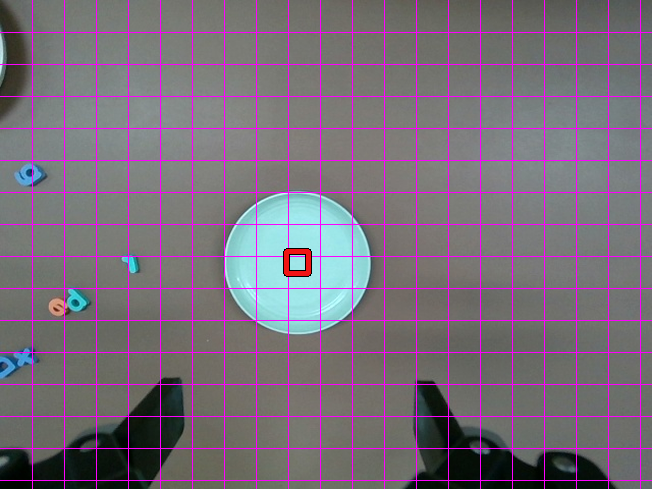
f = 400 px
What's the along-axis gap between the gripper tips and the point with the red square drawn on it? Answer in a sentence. The along-axis distance from the fingertips to the point with the red square drawn on it works out to 39.4 cm.
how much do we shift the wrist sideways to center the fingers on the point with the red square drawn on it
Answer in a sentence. To line the gripper up with the point with the red square drawn on it, it needs to move 2.8 cm to the left.
